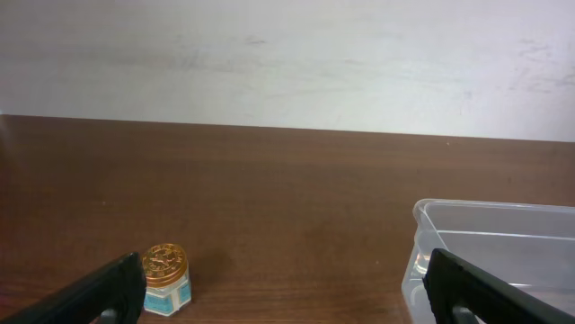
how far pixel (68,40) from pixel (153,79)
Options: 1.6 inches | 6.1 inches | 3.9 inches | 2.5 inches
6.1 inches
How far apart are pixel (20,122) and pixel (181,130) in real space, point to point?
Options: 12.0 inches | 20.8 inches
12.0 inches
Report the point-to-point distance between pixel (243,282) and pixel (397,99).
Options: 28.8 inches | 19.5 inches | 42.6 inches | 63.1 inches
19.5 inches
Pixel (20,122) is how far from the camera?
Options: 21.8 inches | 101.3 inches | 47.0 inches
21.8 inches
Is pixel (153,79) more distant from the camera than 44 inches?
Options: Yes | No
No
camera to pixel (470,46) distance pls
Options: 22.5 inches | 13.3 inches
22.5 inches
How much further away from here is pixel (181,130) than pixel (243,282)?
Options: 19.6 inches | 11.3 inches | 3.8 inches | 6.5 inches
11.3 inches
